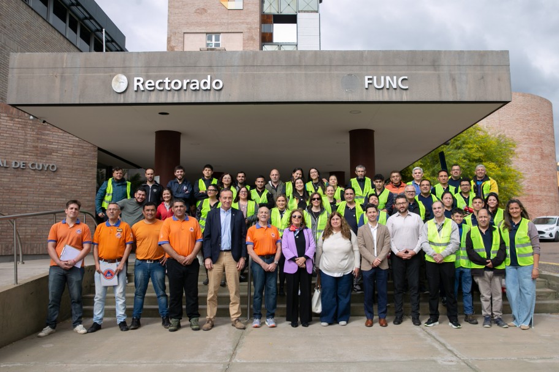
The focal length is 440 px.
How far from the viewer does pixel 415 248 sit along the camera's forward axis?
6555 mm

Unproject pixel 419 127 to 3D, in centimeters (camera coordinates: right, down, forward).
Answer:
(370, -154, 1149)

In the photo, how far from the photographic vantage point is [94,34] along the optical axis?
960 inches

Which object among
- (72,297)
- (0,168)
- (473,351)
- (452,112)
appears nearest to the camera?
(473,351)

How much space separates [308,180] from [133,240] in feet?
11.7

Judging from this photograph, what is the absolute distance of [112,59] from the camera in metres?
9.07

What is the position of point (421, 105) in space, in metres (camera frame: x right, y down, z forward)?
(3.04, -1.73, 9.33)

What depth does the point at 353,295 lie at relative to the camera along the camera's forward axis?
7.50 metres

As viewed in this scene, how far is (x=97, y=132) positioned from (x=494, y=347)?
1057 centimetres

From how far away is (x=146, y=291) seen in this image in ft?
23.1

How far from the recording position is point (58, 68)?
29.5 ft

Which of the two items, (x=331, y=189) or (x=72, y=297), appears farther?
(x=331, y=189)

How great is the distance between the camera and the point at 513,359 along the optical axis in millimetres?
4949

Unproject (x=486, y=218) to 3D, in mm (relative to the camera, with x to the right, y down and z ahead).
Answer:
(3095, 481, 6516)

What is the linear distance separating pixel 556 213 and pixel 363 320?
149ft

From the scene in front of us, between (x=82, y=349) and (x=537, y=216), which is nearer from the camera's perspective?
(x=82, y=349)

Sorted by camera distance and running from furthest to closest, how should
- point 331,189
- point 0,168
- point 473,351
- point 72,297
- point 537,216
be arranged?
1. point 537,216
2. point 0,168
3. point 331,189
4. point 72,297
5. point 473,351

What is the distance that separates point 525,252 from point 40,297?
726cm

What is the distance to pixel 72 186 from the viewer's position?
13.6 m

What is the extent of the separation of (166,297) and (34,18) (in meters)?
16.2

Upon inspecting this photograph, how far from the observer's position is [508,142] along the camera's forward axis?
30.5 meters

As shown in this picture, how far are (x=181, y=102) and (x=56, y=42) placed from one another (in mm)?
13733
